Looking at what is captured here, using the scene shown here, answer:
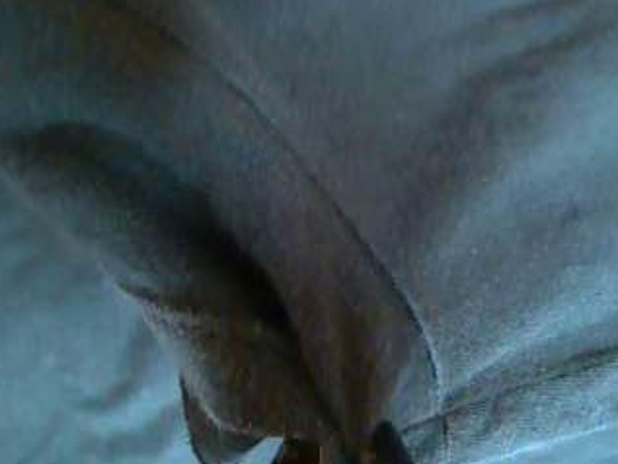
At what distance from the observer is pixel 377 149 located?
207 millimetres

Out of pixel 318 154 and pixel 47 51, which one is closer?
pixel 47 51

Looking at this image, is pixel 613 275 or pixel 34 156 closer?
pixel 34 156

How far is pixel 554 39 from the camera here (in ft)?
0.633

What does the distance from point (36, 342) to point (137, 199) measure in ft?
0.243

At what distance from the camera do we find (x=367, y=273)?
231 mm

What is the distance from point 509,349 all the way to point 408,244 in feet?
0.242

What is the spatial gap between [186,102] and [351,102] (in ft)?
0.167

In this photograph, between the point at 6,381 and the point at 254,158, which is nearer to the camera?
the point at 254,158

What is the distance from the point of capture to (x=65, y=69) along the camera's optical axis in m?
0.183

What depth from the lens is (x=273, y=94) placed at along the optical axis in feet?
0.642

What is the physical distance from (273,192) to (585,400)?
0.175 metres

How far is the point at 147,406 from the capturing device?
255 millimetres

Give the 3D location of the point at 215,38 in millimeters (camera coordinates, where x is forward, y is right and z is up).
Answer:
(185, -27, 56)

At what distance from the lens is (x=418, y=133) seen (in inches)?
8.08

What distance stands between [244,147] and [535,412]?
0.180 m

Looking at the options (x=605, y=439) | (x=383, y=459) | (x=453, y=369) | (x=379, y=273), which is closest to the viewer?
(x=383, y=459)

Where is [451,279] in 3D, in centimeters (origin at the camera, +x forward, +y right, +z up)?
(23.5, 5.3, -1.8)

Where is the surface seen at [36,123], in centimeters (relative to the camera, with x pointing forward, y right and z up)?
(19.1, -8.0, 3.2)

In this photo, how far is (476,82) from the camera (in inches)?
7.80

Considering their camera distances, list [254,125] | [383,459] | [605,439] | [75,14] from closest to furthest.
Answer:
1. [383,459]
2. [75,14]
3. [254,125]
4. [605,439]

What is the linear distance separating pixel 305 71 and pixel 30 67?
0.078 m

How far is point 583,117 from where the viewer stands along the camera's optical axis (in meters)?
0.206
